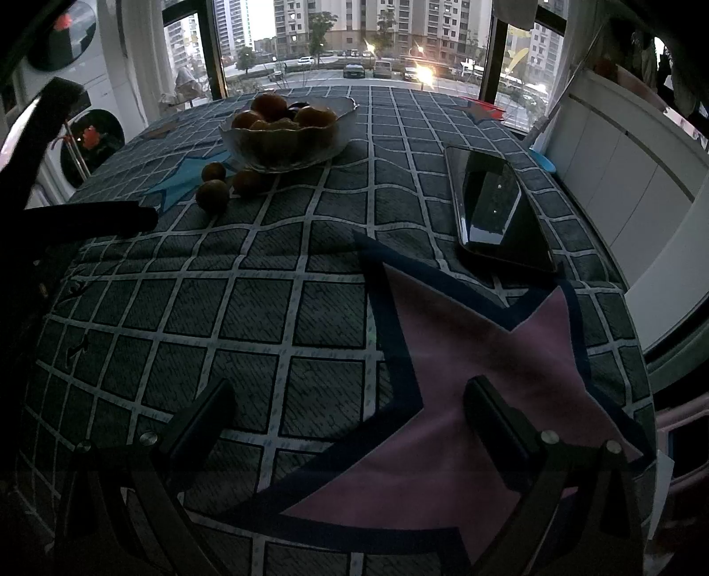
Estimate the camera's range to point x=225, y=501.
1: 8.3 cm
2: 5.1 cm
1
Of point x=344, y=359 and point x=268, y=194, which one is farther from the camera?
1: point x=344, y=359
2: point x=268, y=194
2
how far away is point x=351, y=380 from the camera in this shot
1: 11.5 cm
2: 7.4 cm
1
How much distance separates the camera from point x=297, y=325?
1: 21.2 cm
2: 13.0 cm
2
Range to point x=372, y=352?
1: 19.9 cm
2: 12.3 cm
2
